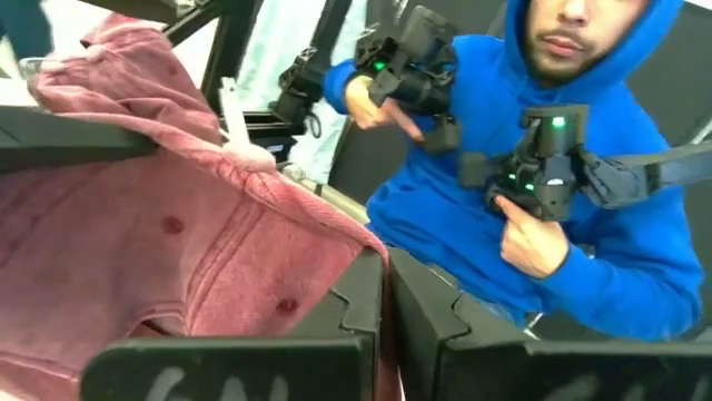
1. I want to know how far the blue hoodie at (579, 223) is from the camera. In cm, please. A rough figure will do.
approximately 64 cm
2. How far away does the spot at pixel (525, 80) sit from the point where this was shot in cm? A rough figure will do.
approximately 63 cm
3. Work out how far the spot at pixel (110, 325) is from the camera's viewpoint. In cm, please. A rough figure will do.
approximately 15 cm
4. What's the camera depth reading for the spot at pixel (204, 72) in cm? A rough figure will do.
approximately 55 cm
